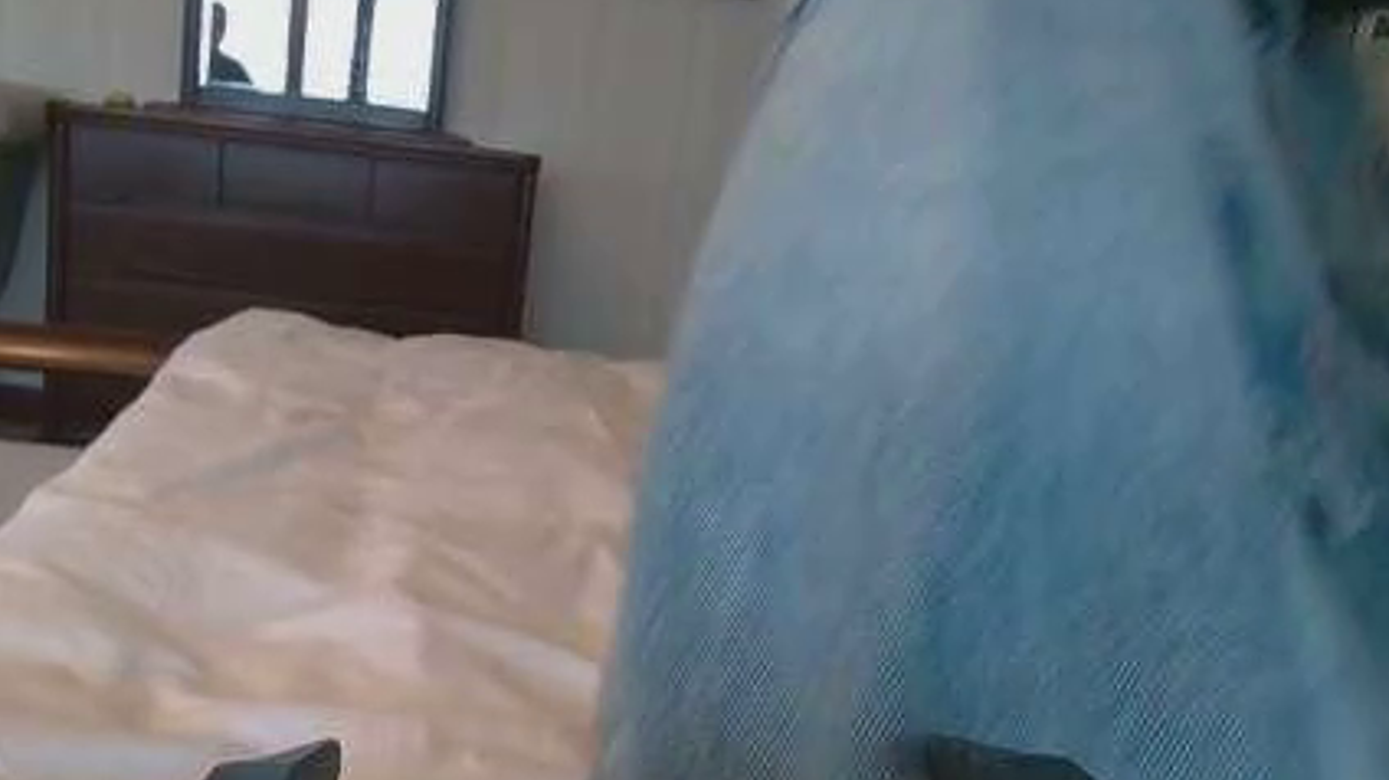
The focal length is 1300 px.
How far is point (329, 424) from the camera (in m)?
1.187
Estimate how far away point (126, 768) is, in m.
0.518
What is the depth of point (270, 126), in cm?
305.5
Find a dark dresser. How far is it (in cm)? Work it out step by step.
Location: (194, 221)
Edges: (53, 220), (528, 236)
Span in the image = √((528 − 53)² + (236 − 220)²) = 475 px
Actual span ≈ 112.2 cm
Depth = focal length × actual span ÷ span in the image = 1300 × 112.2 ÷ 475 = 307.1 cm
